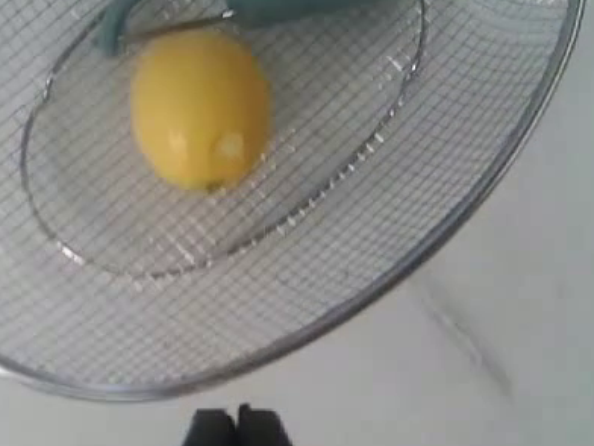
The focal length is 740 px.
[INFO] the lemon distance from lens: 11.0 inches
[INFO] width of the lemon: 2.1 inches
